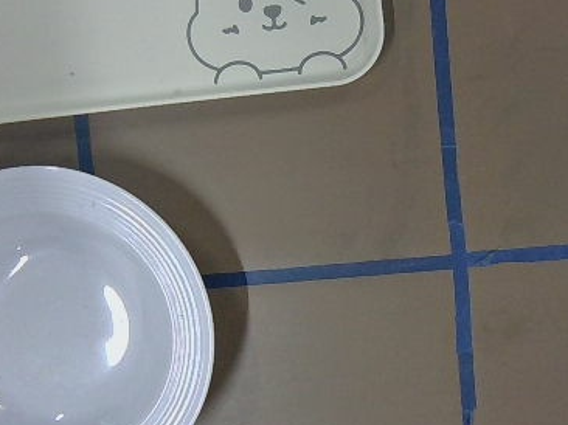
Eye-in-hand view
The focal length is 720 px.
How far from the camera would you say pixel (59, 76) is, in centimetres?
49.9 centimeters

Give me the range from the camera to pixel (567, 65). (Unit: centimetres)
45.0 centimeters

How far does the camera sit from pixel (134, 351), in centimetres?
50.5 centimeters

